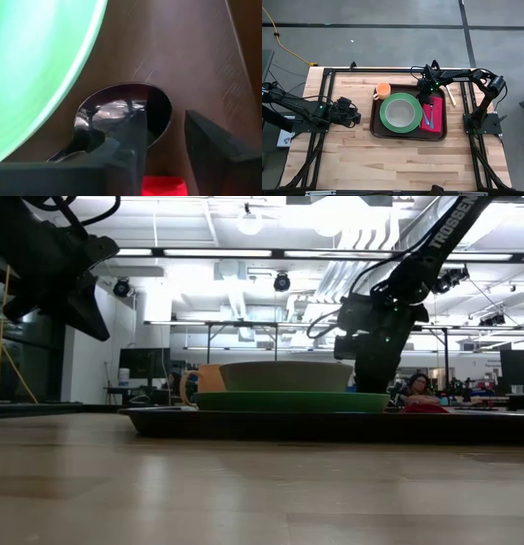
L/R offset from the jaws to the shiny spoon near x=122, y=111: Left by 24 millimeters.
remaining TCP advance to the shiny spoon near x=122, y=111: 15 millimeters.
